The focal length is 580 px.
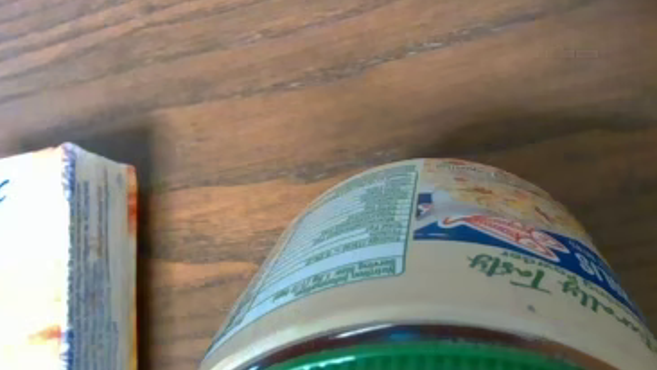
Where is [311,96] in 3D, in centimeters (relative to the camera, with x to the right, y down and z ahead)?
(-0.4, -2.3, 15.8)

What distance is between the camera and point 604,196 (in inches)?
4.78

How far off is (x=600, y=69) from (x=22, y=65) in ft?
0.574

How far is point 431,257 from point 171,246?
108 mm

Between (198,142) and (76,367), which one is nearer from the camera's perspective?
(76,367)

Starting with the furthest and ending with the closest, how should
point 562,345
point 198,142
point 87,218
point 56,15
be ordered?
1. point 56,15
2. point 198,142
3. point 87,218
4. point 562,345

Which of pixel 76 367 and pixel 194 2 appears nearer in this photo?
pixel 76 367

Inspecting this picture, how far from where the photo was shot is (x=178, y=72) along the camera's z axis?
17.7 cm

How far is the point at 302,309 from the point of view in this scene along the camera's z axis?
6.7 cm

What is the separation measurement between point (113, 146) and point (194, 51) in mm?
36

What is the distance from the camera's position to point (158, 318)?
159 millimetres

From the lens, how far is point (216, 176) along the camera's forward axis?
163 mm

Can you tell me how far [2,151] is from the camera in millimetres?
197

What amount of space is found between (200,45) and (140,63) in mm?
20

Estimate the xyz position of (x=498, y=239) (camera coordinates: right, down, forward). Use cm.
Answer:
(2.2, 0.7, 7.4)

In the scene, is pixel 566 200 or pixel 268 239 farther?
pixel 268 239

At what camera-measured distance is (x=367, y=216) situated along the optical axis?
8.5 centimetres

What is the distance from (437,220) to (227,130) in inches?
3.86

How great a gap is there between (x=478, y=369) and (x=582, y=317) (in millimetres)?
19

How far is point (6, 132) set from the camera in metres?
0.198

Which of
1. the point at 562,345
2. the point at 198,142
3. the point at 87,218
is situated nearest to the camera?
the point at 562,345

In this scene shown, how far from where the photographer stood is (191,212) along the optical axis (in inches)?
6.43

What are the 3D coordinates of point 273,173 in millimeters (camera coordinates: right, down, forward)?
(-14, -3, 156)
